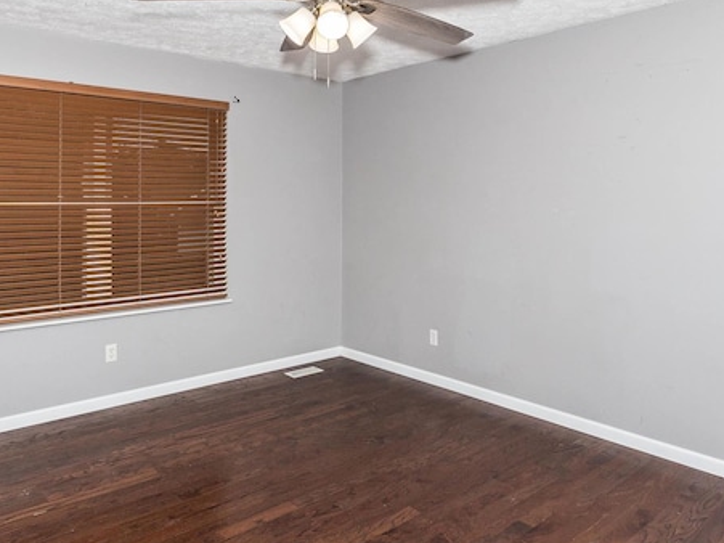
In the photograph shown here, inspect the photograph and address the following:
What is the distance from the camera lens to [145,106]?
3.91m

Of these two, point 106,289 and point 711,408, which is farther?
point 106,289

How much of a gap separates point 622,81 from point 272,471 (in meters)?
2.78

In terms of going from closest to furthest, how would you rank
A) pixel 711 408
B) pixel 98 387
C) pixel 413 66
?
pixel 711 408 < pixel 98 387 < pixel 413 66

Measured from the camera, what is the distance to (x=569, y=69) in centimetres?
367

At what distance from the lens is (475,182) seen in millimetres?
4184

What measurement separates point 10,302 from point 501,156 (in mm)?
3164

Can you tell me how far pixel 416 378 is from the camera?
15.2 ft

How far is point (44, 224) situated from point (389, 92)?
2668 mm

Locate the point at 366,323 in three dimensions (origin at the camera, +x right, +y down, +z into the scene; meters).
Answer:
(0.03, 0.44, 5.01)

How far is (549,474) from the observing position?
10.1ft

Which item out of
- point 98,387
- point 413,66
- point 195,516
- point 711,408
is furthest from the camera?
point 413,66

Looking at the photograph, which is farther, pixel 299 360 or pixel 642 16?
pixel 299 360

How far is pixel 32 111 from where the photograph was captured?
3404 mm

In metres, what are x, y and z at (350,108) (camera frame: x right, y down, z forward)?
(-0.10, -1.33, 5.03)

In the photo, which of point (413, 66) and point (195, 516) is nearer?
point (195, 516)

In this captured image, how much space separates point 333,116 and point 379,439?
2765 millimetres

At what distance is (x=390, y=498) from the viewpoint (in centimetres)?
275

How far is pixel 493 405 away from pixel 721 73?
2.25 m

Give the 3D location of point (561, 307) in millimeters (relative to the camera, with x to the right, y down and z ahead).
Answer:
(1194, 225, 3776)

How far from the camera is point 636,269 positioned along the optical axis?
343 centimetres

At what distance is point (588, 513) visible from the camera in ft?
8.88

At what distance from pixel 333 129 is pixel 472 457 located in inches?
115
